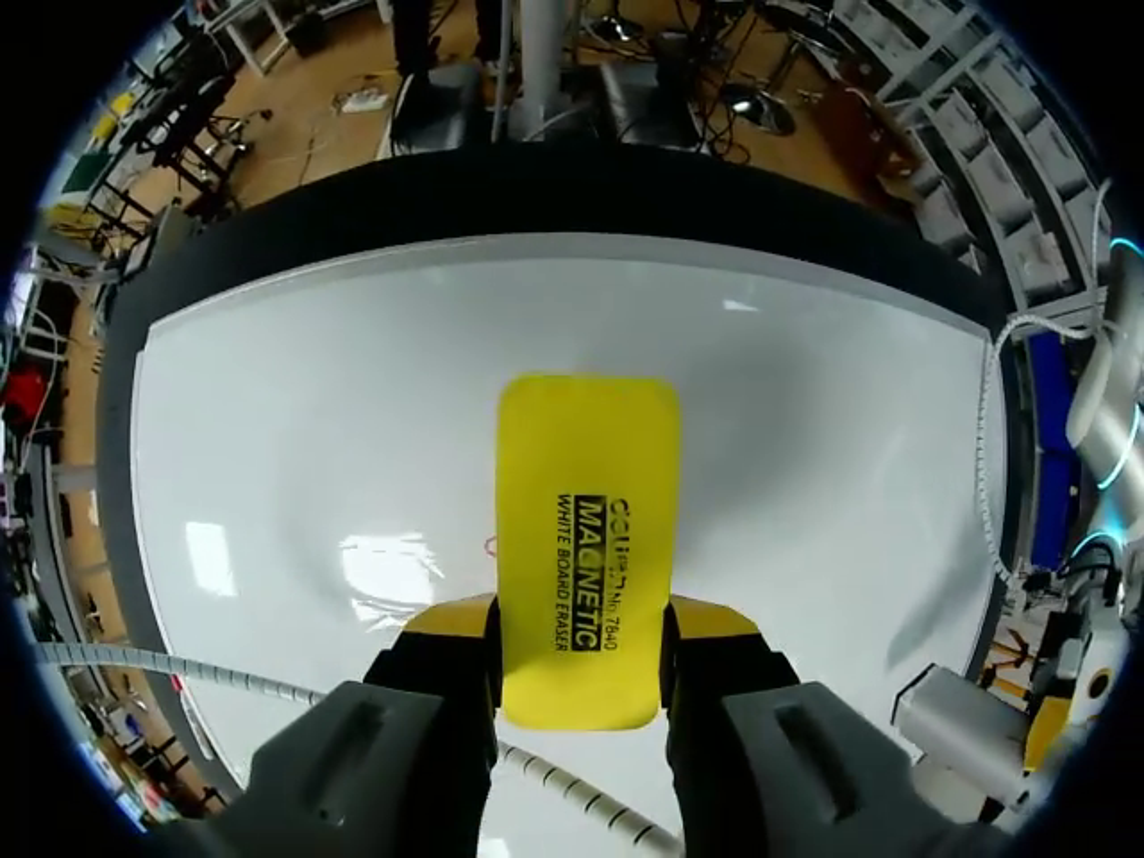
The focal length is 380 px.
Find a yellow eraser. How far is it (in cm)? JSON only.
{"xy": [585, 442], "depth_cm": 9.0}
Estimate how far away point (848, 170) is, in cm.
105.7
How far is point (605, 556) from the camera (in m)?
0.089
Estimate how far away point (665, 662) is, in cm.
8.3
